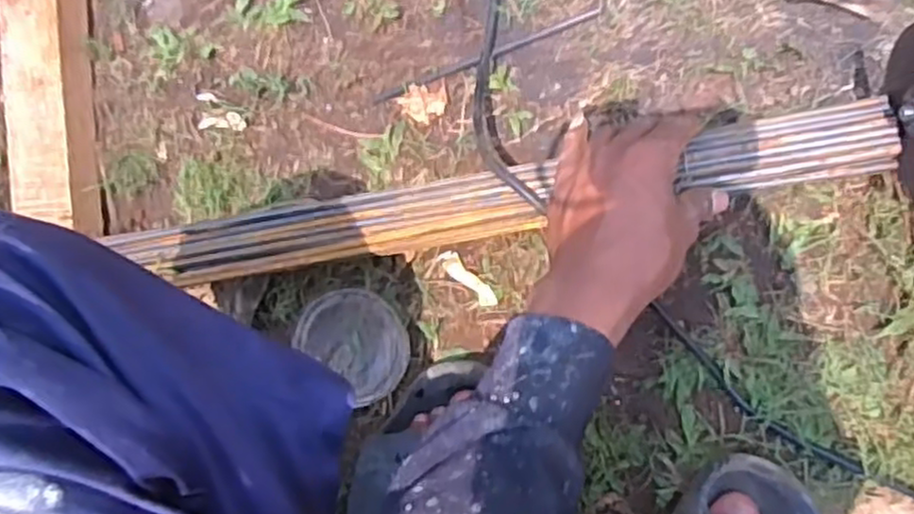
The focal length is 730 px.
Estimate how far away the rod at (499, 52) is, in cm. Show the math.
Opposite edges: (374, 101), (601, 13)
Real size ≈ 18.5 cm
Apparent size = √((601 - 374)² + (101 - 13)²) = 243 px
Distance from the camera = focal length × real size / apparent size = 730 × 18.5 / 243 = 55.6 cm
